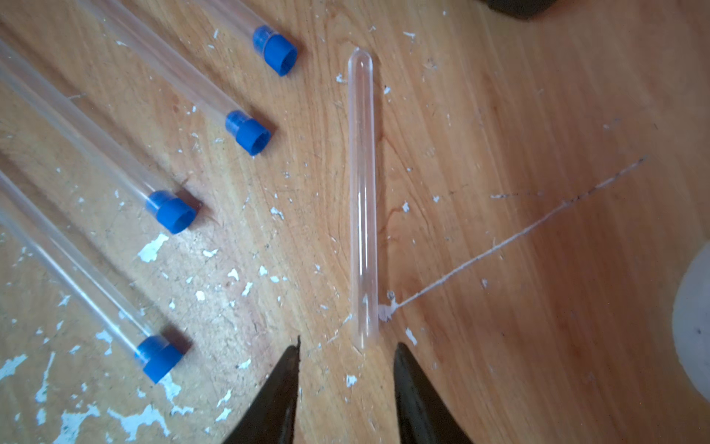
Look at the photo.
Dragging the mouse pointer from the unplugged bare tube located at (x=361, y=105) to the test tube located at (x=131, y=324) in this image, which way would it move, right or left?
Left
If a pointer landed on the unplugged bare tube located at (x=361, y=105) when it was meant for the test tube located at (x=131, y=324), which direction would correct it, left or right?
Left
